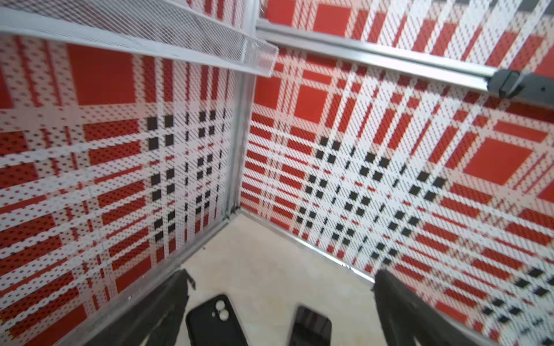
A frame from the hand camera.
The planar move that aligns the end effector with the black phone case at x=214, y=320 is 114 mm to the left and 282 mm down.
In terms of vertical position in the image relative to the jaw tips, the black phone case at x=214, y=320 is further down.
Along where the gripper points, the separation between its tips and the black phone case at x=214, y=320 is 134 mm.
